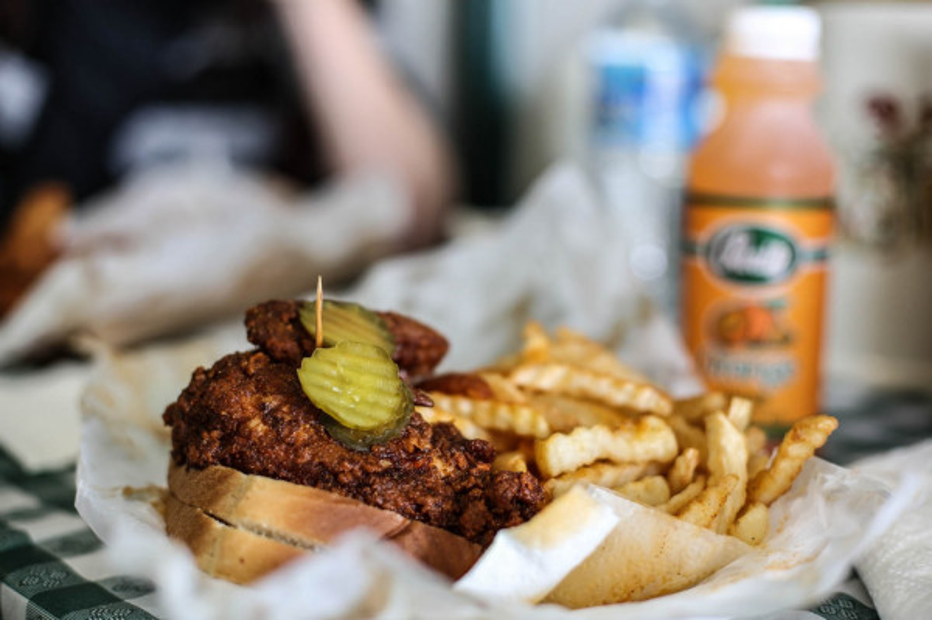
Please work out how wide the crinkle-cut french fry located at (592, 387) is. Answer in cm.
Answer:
1.0 centimetres.
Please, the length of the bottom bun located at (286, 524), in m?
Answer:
0.108 metres.
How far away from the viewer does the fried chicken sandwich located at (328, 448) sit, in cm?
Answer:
53.1 centimetres.
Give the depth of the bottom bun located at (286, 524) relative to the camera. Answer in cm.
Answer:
51.2 centimetres.
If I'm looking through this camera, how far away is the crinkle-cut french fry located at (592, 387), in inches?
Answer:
24.0 inches.
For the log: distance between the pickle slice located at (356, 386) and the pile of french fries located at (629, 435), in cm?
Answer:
10.8 centimetres.
